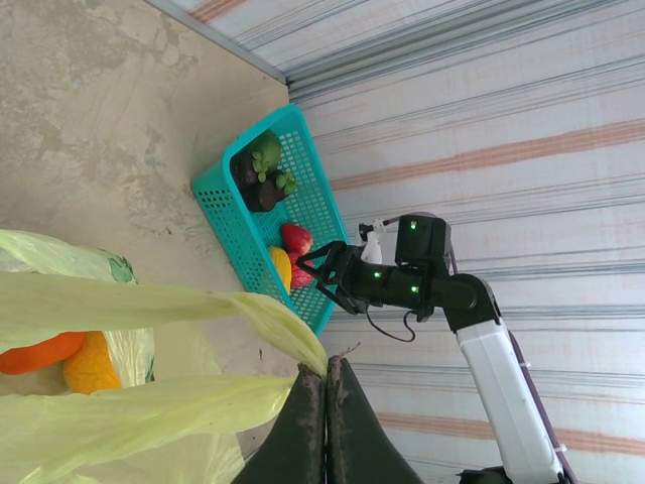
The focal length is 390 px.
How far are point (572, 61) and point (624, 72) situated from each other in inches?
3.12

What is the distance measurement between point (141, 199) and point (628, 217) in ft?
2.52

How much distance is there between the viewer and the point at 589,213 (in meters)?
0.68

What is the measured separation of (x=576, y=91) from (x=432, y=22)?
0.29 metres

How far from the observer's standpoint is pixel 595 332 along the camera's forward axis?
0.68 meters

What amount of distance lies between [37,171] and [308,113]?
0.63 m

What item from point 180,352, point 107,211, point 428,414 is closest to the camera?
point 107,211

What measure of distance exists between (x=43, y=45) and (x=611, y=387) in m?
0.96

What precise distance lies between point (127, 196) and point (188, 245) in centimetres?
11.6

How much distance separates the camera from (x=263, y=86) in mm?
796

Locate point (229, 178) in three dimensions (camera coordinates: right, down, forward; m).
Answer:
(-0.117, -0.079, 0.517)

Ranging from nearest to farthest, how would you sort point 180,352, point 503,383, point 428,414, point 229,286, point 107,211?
point 503,383 < point 107,211 < point 180,352 < point 229,286 < point 428,414

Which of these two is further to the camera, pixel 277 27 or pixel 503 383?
pixel 277 27

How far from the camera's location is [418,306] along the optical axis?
20.20 inches

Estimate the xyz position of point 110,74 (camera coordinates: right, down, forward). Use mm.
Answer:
(-264, -210, 493)

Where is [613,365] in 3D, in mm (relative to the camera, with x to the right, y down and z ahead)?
(506, 216, 667)

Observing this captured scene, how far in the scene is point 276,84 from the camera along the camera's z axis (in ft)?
2.76

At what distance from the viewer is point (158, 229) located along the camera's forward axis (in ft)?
1.76

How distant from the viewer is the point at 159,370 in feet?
1.66

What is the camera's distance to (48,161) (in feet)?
1.37

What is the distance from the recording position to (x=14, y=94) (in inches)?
15.59

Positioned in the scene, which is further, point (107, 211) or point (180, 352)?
point (180, 352)

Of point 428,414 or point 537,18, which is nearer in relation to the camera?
point 537,18
